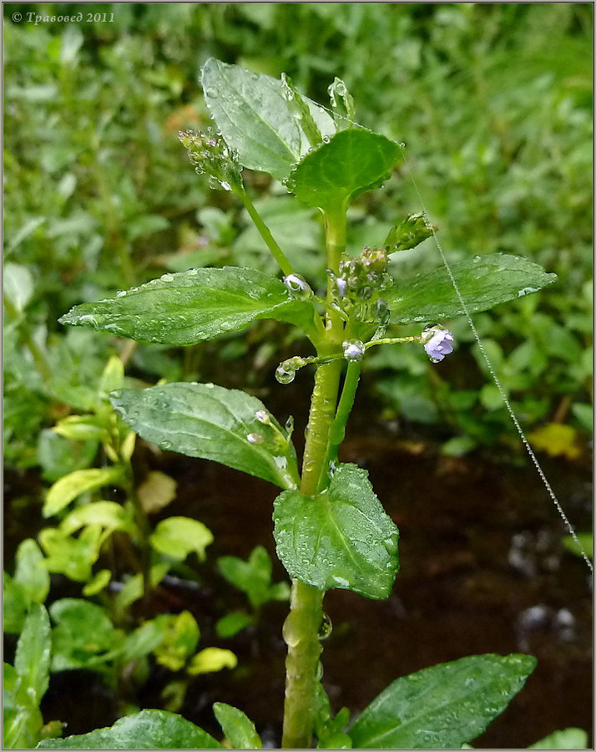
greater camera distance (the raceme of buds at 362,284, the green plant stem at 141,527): The green plant stem.
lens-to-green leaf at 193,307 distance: 0.16 m.
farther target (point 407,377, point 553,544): Point 407,377.
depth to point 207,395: 0.19 m.
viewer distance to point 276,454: 0.19 m.
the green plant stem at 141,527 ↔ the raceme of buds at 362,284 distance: 0.12 m.
